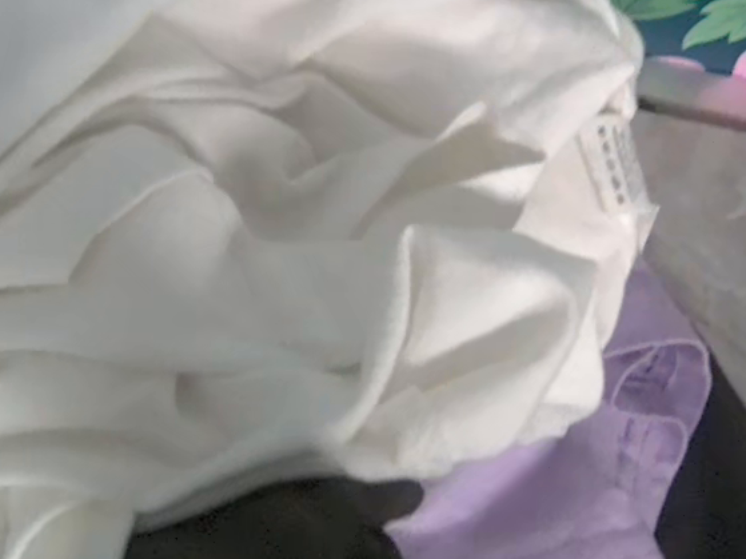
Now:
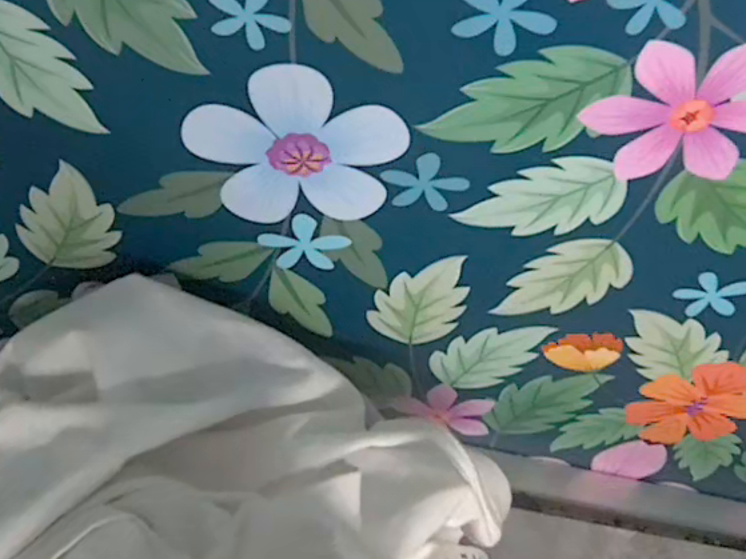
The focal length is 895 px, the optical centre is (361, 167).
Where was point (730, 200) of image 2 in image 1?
out of view
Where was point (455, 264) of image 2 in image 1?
out of view
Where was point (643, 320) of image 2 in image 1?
out of view
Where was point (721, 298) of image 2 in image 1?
out of view
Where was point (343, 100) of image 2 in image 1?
out of view
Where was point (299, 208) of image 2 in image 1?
out of view
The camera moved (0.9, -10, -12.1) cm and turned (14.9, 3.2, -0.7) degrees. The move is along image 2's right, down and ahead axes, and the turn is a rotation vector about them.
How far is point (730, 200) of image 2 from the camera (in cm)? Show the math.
In image 1: out of view, so can't triangulate
Depth: about 36.3 cm
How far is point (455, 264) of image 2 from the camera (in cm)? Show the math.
In image 1: out of view, so can't triangulate
Depth: about 40.4 cm
